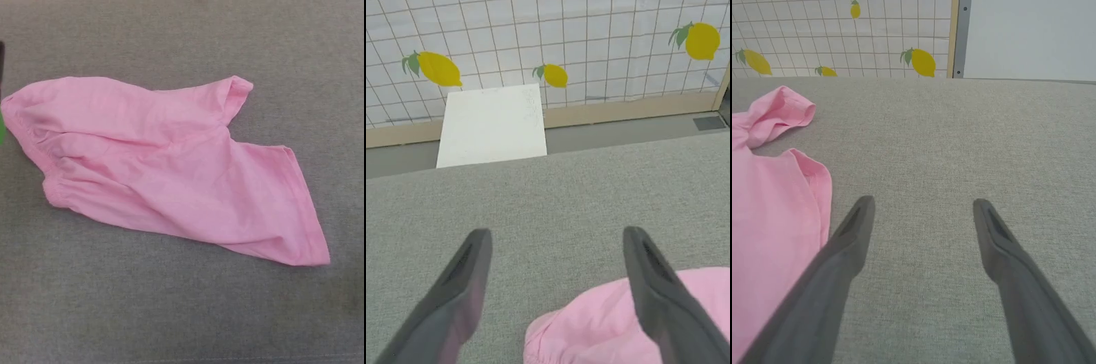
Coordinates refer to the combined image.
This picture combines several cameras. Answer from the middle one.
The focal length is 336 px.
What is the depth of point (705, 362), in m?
0.063
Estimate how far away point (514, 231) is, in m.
0.288
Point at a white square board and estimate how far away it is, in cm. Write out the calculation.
Pixel: (493, 125)
Edges: (442, 129), (543, 118)
Size in the image = sqrt((543 - 442)^2 + (129 - 118)^2) = 102 px
Real size ≈ 21.9 cm
Distance from the camera = focal length * real size / size in the image = 336 * 21.9 / 102 = 72.1 cm
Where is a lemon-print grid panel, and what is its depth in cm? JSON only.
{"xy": [434, 47], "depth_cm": 70.3}
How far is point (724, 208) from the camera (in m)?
0.285
